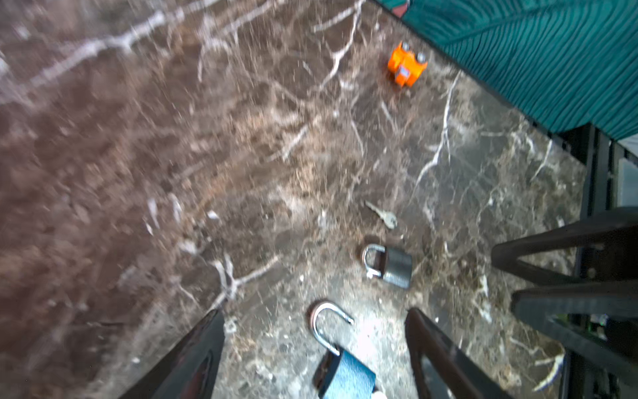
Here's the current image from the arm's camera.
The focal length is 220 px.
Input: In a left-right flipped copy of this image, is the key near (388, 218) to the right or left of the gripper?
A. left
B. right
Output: A.
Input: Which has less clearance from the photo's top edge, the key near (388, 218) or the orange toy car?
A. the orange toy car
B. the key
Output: A.
